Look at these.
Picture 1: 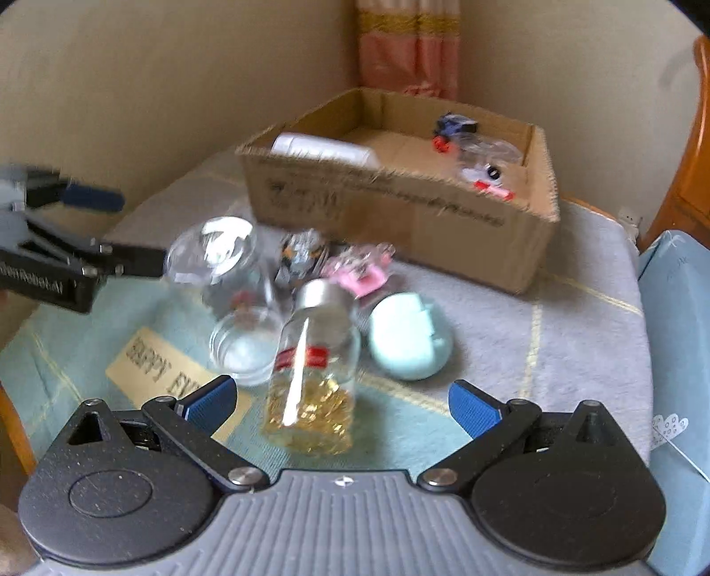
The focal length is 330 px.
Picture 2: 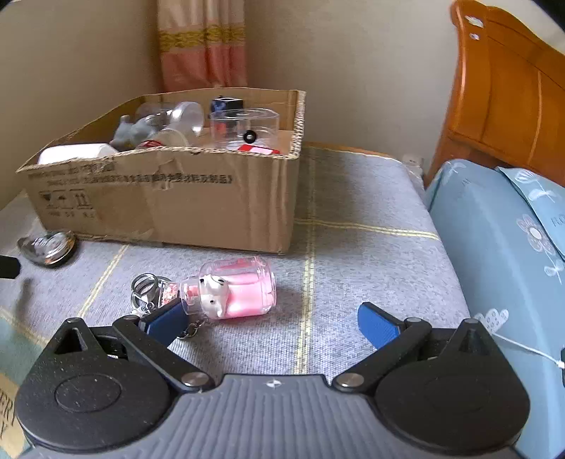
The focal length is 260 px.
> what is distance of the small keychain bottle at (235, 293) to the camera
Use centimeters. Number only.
12
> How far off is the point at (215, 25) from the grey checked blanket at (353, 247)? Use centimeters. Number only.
63
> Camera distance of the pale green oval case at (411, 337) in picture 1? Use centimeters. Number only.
19
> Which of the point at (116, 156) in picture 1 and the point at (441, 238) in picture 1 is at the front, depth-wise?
point at (441, 238) in picture 1
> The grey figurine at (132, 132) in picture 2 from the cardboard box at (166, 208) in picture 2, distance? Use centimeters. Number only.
15
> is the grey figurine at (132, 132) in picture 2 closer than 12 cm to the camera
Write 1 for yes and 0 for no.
0
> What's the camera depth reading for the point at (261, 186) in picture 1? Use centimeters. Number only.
26
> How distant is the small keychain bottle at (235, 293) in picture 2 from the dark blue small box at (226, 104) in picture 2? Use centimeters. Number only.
25
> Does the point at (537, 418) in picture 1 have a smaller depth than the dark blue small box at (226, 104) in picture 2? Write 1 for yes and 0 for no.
1
